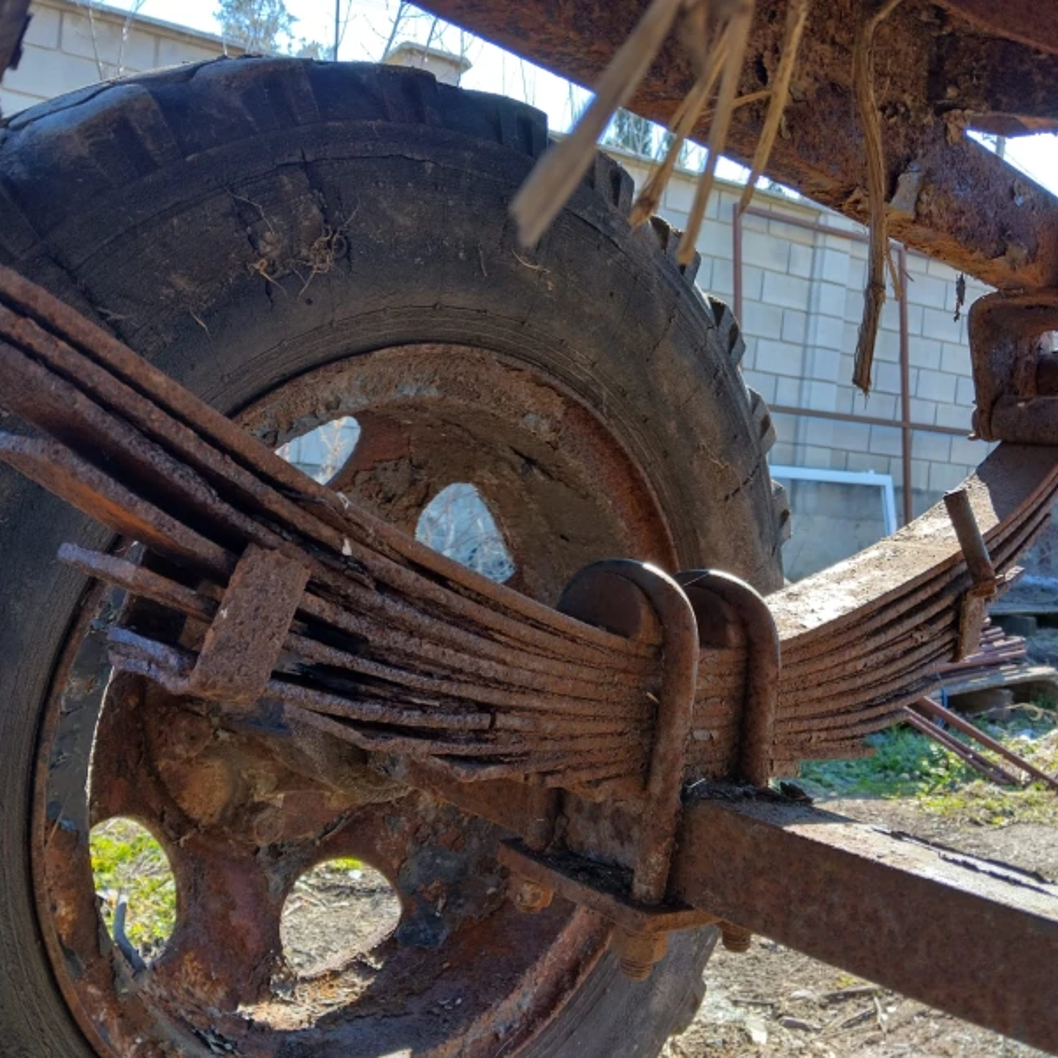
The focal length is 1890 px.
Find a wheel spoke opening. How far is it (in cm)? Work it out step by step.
Position in the image: (134, 888)
Opposite edges: (116, 818), (150, 962)
Apparent size = √((150 - 116)² + (962 - 818)²) = 148 px
Physical size ≈ 11.8 cm
Distance = focal length × physical size / apparent size = 1890 × 11.8 / 148 = 150.7 cm
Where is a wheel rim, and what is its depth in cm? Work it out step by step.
Position in the image: (334, 788)
Opposite edges: (192, 1046), (524, 366)
Apparent size = √((524 - 192)² + (1046 - 366)²) = 757 px
Physical size ≈ 48.2 cm
Distance = focal length × physical size / apparent size = 1890 × 48.2 / 757 = 120.3 cm
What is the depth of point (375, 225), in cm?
108.9
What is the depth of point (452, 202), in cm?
111.1
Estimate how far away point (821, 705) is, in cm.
109.5
